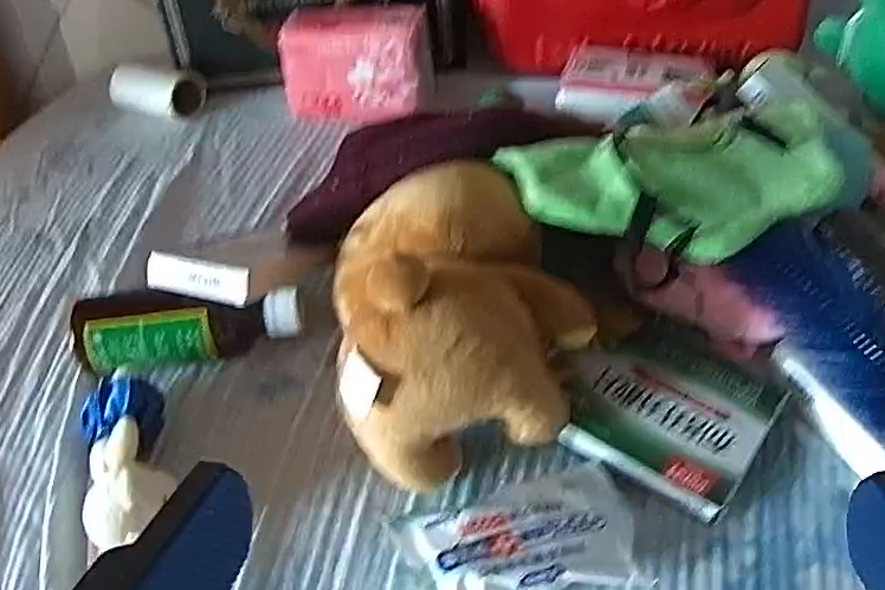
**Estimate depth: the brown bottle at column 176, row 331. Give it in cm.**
39 centimetres.

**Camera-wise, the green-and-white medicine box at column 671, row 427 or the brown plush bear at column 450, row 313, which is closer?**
The brown plush bear is closer.

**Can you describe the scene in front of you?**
I see a cluttered surface with a striped covering, and a tan plush toy lying in the middle. Around it are a dark bottle, a green and white box, a clear printed packet and a pile of cloth items. A pink package and something large and red are at the back, and the tips of my gripper show at the bottom.

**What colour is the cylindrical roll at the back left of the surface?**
Off-white

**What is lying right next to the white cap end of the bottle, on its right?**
The plush toy

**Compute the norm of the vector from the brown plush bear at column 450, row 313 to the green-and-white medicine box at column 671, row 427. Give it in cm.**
My estimate is 14 centimetres.

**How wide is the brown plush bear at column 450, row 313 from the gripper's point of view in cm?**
It's about 11 centimetres across.

